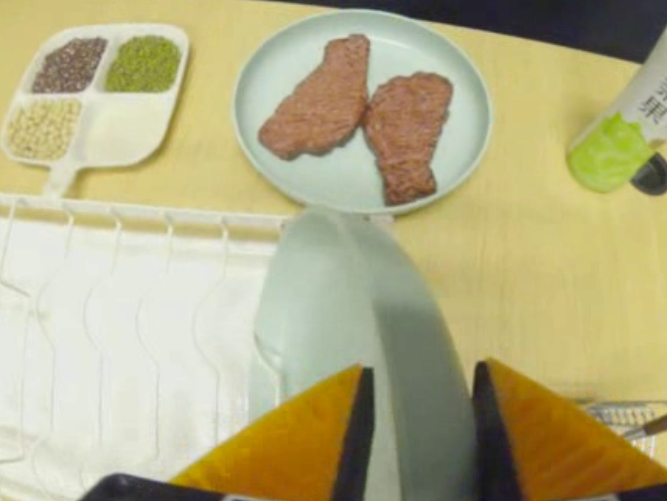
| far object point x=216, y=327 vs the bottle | Point x=216, y=327. |
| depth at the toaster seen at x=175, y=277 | Toaster not found. |
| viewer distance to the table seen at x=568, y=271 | 0.372 m. |
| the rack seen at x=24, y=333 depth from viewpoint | 0.321 m. |
